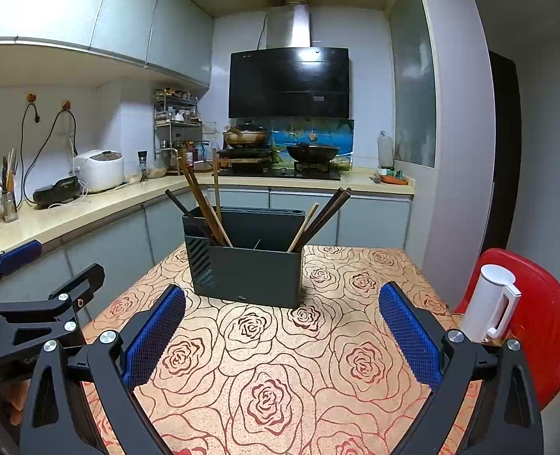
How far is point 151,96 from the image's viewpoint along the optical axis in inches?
49.66

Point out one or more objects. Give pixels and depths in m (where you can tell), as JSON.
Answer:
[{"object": "red stool", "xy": [547, 323]}, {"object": "white kettle", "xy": [488, 304]}, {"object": "dark utensil holder", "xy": [251, 266], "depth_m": 0.404}]

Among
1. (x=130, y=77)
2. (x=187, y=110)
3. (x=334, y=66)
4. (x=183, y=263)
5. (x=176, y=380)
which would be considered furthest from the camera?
(x=187, y=110)

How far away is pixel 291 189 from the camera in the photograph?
1.23m

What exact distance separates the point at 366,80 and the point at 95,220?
180.3cm

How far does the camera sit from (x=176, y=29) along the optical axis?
3.511ft

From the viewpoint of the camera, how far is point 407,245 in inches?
45.36

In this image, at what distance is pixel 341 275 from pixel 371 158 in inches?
52.92

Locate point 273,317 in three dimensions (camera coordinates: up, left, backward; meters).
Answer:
(-0.155, 0.011, -0.398)

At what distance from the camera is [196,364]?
28.6cm

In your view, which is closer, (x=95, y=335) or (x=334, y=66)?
(x=95, y=335)

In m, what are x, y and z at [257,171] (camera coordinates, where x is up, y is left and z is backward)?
(0.340, 0.136, -1.437)

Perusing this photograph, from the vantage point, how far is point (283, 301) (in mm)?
419

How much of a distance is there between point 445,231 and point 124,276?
4.430 ft

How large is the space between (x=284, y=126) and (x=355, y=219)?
900 millimetres

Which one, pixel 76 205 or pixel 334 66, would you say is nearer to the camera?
pixel 76 205

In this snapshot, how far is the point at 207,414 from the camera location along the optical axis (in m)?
0.21

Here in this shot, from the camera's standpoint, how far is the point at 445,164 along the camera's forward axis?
777mm
